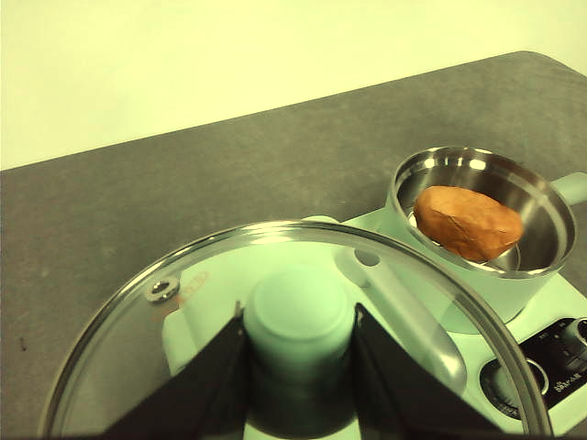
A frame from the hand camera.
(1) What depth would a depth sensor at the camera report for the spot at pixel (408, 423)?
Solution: about 6.8cm
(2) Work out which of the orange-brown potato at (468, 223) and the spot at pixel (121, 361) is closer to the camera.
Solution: the spot at pixel (121, 361)
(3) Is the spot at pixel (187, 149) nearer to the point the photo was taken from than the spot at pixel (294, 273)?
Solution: no
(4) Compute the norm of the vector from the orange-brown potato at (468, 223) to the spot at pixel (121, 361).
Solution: about 29.6cm
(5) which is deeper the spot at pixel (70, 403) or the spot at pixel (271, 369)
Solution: the spot at pixel (70, 403)
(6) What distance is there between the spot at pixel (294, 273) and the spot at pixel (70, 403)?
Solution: about 8.9cm
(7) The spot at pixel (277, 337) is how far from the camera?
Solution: about 10.0cm
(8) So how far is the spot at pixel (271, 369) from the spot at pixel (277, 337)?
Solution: about 0.9cm
